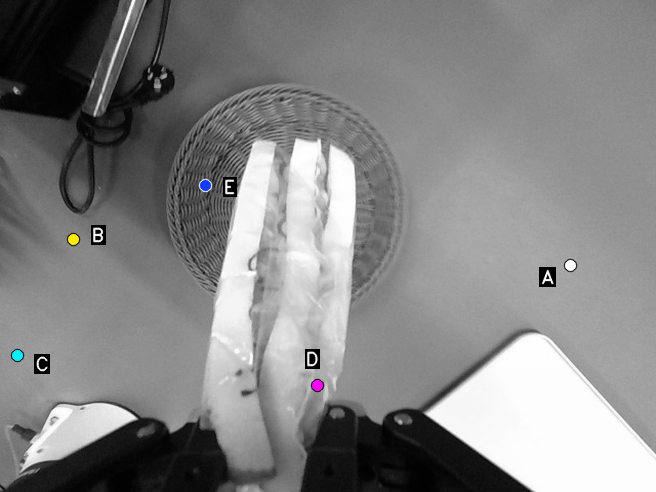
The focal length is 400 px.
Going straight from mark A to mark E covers 0.51 m.
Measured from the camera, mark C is 0.59 m away.
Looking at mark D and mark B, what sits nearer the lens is mark D.
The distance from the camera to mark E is 0.52 m.
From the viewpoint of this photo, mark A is 0.55 m away.
